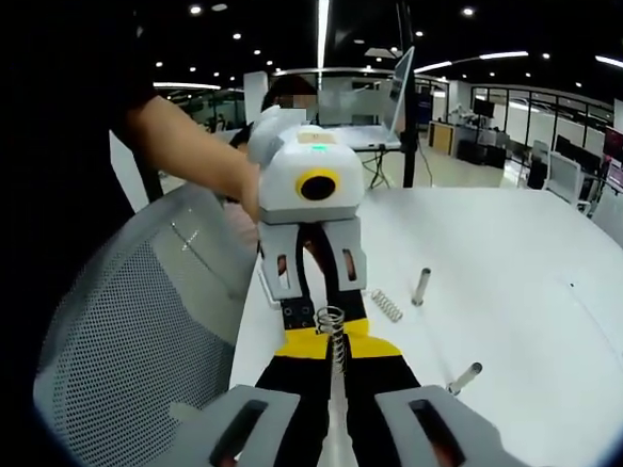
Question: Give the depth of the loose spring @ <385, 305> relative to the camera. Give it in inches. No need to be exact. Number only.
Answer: 11

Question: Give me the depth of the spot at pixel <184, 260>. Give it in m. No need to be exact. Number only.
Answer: 0.25

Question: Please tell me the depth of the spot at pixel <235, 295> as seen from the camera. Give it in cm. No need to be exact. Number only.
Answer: 31

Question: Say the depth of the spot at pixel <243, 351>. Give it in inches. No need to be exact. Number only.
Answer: 9

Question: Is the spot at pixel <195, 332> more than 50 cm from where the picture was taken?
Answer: no

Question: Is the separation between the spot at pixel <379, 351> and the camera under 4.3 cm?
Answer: no

